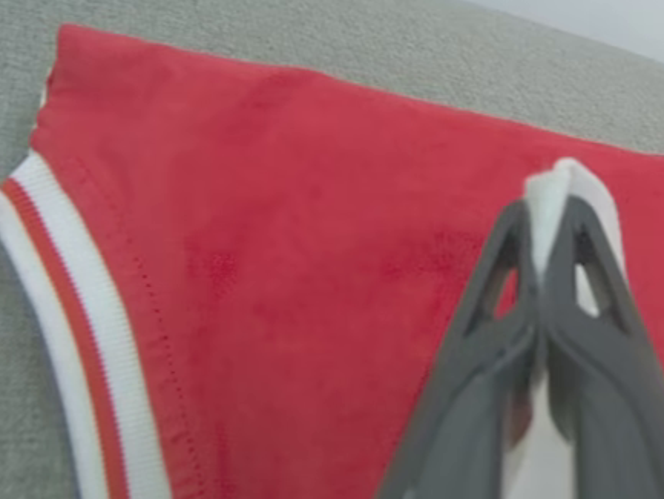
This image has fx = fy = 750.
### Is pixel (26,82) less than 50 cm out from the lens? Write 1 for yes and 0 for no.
1

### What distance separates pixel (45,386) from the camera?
Around 18.1 cm

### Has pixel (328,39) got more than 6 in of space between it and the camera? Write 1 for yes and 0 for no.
1

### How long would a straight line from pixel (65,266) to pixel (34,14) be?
Around 11.0 cm

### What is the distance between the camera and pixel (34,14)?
Around 26.7 cm

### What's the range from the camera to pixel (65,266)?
Around 20.0 cm

